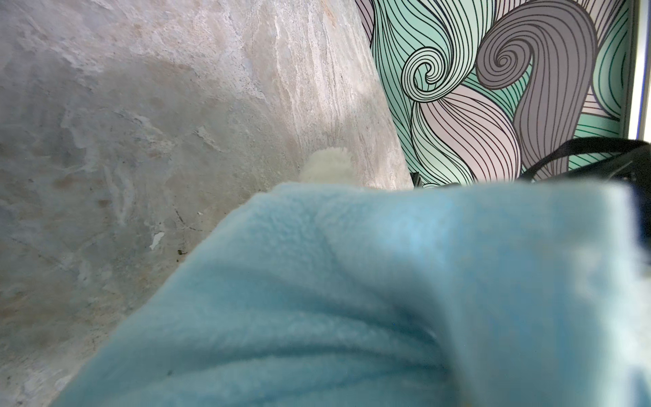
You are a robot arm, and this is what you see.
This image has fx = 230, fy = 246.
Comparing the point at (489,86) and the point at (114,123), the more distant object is the point at (489,86).
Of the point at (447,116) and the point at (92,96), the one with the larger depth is the point at (447,116).
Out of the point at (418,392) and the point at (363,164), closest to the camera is the point at (418,392).
